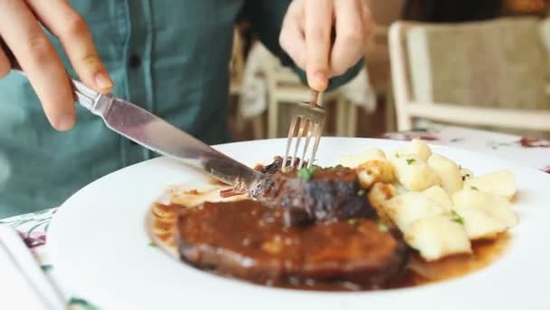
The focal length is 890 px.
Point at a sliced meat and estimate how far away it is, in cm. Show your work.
Pixel: (288, 247)
Edge pixels: (177, 233), (403, 262)
Size in pixels = √((403 − 177)² + (262 − 233)²) = 228 px
Real size ≈ 11.3 cm
Depth = focal length × real size / size in pixels = 890 × 11.3 / 228 = 44.1 cm
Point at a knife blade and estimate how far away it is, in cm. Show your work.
Pixel: (168, 139)
Edge pixels: (74, 82), (257, 184)
Size in pixels = √((257 − 74)² + (184 − 82)²) = 210 px
Real size ≈ 12.7 cm
Depth = focal length × real size / size in pixels = 890 × 12.7 / 210 = 53.8 cm
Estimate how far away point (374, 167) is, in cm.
52.3
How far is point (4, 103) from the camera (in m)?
0.65
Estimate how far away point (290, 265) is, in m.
0.43
